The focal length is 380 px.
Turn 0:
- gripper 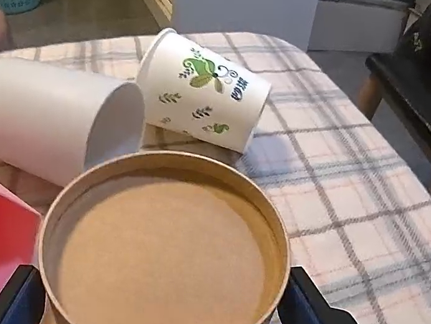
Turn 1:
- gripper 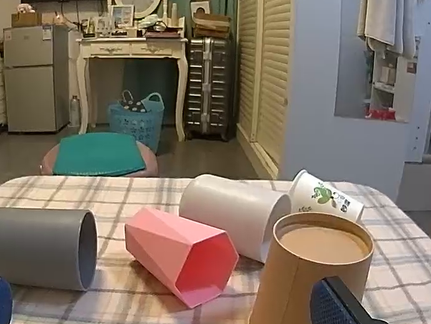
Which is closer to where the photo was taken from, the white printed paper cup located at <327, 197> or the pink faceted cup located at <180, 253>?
pink faceted cup

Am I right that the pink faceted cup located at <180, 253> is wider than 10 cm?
no

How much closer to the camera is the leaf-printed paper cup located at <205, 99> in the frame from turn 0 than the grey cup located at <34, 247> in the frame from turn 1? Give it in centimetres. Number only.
6.1

